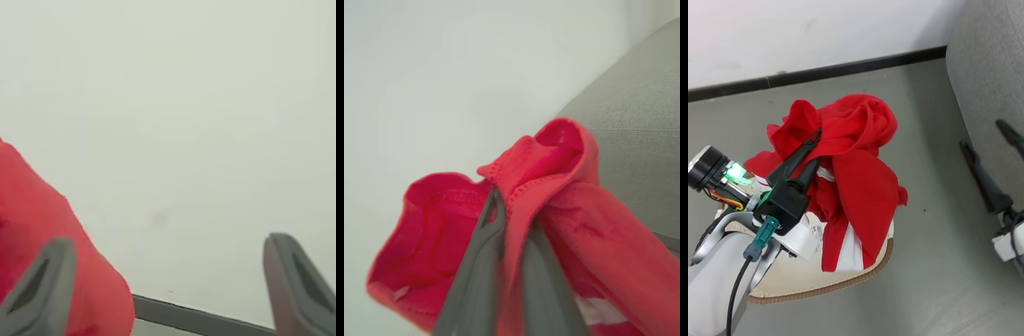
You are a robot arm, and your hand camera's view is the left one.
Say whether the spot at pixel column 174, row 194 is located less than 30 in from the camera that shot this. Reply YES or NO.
YES
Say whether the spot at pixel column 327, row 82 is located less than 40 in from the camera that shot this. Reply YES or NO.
YES
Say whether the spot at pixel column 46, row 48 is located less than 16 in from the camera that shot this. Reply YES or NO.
NO
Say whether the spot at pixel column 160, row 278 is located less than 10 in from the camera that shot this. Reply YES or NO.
NO
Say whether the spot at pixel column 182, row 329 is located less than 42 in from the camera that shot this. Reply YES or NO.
YES
